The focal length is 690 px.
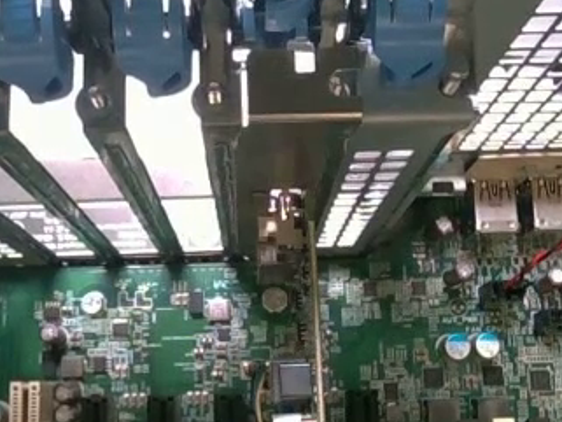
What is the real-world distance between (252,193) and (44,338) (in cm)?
9.8

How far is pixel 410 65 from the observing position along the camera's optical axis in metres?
0.116

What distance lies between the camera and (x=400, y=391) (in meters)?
0.214

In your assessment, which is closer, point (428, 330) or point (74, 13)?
point (74, 13)

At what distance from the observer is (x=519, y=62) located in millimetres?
151

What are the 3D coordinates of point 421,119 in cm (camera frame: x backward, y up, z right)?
(-12.3, 1.5, 2.4)

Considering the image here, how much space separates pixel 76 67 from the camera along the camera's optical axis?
0.120m

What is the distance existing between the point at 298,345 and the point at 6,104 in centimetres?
12.7

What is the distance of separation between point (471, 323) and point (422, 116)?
0.117 m

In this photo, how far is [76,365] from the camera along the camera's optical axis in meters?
0.211

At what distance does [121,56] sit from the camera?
11.1 cm

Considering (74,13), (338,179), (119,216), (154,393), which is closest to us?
(74,13)

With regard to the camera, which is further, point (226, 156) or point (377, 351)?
point (377, 351)

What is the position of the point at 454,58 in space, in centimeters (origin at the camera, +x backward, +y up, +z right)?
(-12.4, 2.6, 3.0)

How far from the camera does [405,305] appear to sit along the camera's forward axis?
222 mm

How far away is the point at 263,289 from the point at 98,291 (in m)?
0.053

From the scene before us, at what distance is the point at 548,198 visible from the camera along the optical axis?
0.217m
